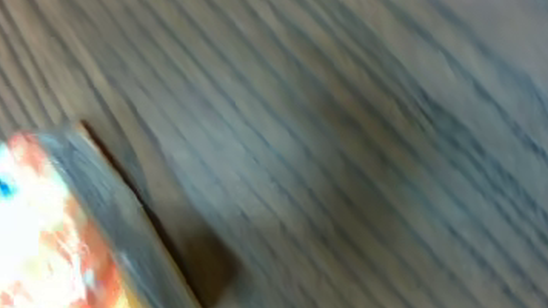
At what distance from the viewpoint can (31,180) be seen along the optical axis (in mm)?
126

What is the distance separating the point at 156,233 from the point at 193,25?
0.212 ft

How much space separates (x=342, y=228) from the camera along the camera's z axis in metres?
0.149

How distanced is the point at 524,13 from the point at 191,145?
0.325 ft

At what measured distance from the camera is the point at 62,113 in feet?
0.510

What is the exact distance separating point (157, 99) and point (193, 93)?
11 millimetres

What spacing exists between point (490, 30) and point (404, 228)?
0.059 metres

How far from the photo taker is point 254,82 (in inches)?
5.84

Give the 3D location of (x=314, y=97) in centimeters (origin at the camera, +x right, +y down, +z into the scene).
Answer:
(1.2, -1.6, 14.7)

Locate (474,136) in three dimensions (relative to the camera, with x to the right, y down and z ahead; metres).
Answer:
(0.055, -0.005, 0.143)

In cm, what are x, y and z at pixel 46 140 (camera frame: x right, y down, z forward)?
(-6.4, -0.4, 13.5)

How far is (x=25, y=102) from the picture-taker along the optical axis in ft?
0.515

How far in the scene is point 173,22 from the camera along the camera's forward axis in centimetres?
15.0

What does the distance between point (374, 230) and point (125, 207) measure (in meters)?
0.074

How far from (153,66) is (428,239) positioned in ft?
0.315

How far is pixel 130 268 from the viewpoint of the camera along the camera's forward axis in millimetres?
132

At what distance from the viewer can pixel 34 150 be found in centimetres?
12.9

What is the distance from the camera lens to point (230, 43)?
0.148 meters
